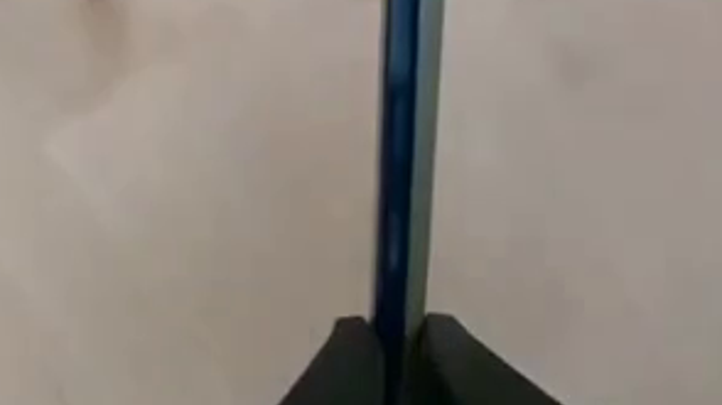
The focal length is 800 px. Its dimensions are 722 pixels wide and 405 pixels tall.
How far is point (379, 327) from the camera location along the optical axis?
10.1 centimetres

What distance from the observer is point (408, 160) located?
0.318 ft

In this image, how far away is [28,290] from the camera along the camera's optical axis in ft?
0.503

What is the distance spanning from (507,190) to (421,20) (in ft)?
0.241

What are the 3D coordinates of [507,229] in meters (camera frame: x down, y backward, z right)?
(0.005, -0.161, 0.029)

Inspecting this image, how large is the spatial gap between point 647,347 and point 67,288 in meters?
0.118

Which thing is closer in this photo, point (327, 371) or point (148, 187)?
point (327, 371)

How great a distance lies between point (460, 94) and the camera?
15.9cm

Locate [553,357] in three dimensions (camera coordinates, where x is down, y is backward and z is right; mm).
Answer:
(31, -163, 39)

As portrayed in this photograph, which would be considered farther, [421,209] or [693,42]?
[693,42]

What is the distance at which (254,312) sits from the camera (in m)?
0.158

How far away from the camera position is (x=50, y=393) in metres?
0.155

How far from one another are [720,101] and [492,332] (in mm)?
65

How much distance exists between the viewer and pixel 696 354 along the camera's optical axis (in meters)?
0.166

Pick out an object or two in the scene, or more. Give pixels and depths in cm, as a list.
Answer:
- dark blue pencil (406, 62): 9.4 cm

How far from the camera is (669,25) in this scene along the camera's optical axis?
16.1 centimetres

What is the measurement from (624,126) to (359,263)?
2.35 inches
